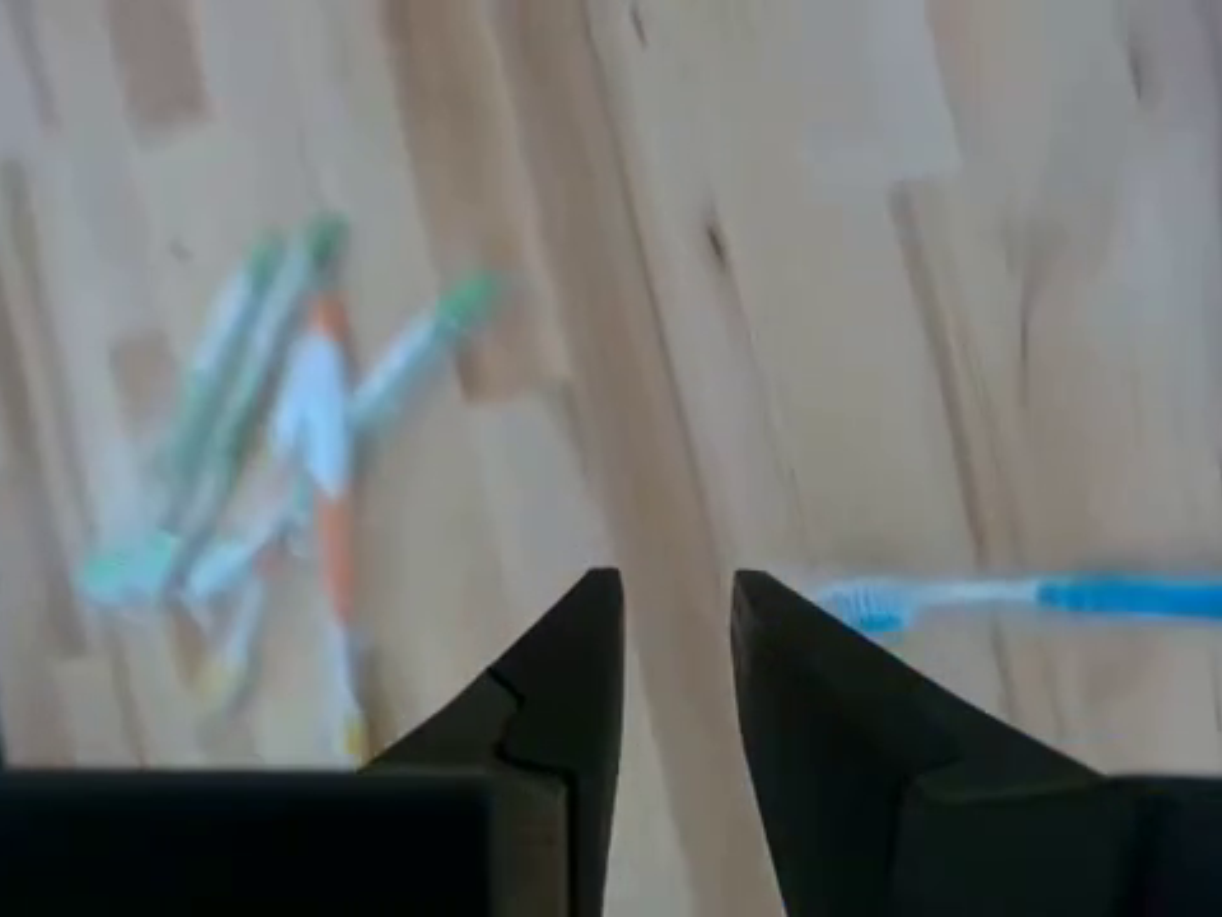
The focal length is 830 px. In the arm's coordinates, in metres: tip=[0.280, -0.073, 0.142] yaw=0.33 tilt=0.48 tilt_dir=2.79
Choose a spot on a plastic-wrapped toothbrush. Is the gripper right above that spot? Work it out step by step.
Plastic-wrapped toothbrush: at (879, 602)
Where the gripper would land: (822, 490)
Offset right in the picture ≈ 0.017 m
Offset up in the picture ≈ -0.033 m
Picture right, in the arm's axes = (cos(yaw), sin(yaw)) = (cos(0.33), sin(0.33)) = (0.946, 0.324)
Picture up, in the arm's axes = (-sin(yaw), cos(yaw)) = (-0.324, 0.946)
Move = offset right × picture right + offset up × picture up = 0.017 × (0.946, 0.324) + (-0.033) × (-0.324, 0.946) = (0.027, -0.026) m
Goal = tip + move = (0.280, -0.073) + (0.027, -0.026) = (0.307, -0.099) m
Distance to move = √(0.027² + (-0.026)²) = 0.037 m
Lined up (within 0.02 m)? 0.037 ≥ 0.02, so no
